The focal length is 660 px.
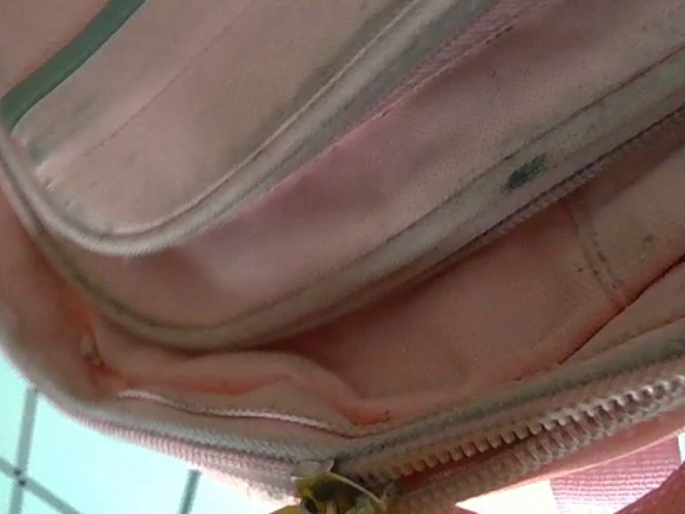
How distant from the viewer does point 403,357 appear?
11.2cm

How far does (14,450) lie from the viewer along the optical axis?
0.327 m

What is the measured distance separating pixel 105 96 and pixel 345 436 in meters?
0.093

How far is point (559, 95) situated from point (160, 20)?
8.0 cm

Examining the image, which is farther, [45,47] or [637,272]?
[45,47]

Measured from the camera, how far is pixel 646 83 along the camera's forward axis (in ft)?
0.311

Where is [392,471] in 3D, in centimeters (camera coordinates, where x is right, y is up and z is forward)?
(0.7, -2.9, 8.6)

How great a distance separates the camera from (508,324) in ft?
0.343

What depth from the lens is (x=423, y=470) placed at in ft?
0.287

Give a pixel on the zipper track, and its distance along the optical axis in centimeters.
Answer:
[586,415], 7.9 centimeters

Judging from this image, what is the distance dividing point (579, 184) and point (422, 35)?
0.109 feet

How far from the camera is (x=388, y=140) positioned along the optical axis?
0.112 m

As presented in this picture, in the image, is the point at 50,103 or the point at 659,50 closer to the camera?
the point at 659,50

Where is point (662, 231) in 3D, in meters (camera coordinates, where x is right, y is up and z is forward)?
(0.046, 0.004, 0.095)

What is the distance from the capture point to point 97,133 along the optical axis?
142mm

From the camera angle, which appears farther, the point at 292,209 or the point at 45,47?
the point at 45,47

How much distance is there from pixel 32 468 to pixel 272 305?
0.266 meters

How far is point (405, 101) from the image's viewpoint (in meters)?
0.112
